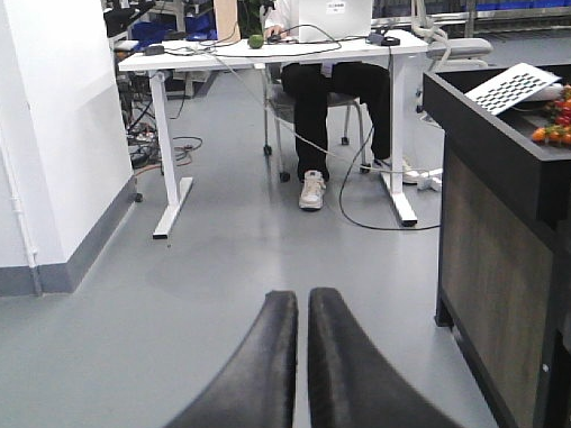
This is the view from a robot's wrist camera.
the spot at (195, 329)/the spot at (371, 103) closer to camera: the spot at (195, 329)
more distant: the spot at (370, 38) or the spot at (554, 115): the spot at (370, 38)
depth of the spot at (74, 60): 7.7 feet
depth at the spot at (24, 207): 6.8 feet
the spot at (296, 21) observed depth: 8.2 feet
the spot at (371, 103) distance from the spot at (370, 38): 1.4 feet
